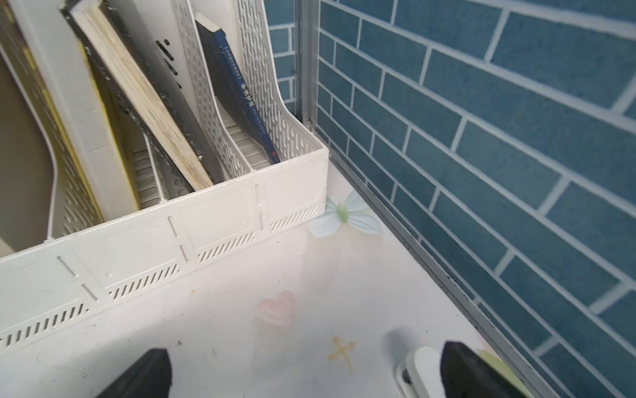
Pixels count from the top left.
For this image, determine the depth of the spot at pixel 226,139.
approximately 326 mm
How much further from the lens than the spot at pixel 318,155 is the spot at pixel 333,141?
approximately 243 mm
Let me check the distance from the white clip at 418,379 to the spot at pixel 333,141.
approximately 407 mm
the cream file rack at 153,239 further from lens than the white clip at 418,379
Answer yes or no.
yes
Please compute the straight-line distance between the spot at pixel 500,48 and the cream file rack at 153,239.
approximately 329 mm
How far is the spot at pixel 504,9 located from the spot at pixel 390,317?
approximately 257 mm
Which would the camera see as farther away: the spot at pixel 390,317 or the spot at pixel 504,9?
the spot at pixel 390,317
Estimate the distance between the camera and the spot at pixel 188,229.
approximately 257 mm
